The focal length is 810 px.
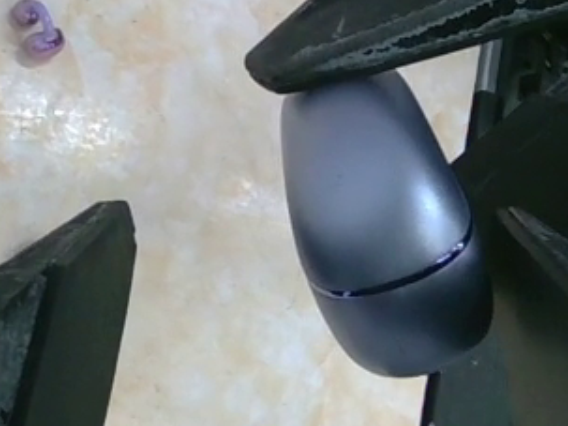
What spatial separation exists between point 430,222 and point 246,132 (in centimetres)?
30.8

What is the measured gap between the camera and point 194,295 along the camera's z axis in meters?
0.396

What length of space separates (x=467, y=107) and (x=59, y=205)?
0.259 metres

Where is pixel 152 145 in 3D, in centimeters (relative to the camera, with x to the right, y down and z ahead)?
(-6.4, -3.3, 39.5)

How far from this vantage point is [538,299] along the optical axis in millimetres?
116

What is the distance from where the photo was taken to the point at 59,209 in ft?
1.213

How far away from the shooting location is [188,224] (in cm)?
39.9

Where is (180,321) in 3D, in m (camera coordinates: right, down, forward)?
(-0.048, 0.050, 0.391)

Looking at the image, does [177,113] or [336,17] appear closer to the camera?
[336,17]

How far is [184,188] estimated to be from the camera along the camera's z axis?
40.0 centimetres

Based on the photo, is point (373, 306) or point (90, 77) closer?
point (373, 306)

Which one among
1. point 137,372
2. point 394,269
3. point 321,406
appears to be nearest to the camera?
point 394,269

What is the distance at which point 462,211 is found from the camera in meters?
0.123

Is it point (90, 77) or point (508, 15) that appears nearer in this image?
point (508, 15)

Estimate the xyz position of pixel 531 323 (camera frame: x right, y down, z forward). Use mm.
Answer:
(36, 16, 119)

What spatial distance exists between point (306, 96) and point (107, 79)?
0.273 m

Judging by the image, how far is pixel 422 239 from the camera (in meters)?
0.118

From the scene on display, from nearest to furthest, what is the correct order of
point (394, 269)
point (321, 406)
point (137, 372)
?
point (394, 269) < point (137, 372) < point (321, 406)

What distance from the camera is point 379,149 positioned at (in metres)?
0.122

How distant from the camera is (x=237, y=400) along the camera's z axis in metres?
0.401

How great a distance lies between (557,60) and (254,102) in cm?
21.8

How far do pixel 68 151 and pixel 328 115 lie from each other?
269mm

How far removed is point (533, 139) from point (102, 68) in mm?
259
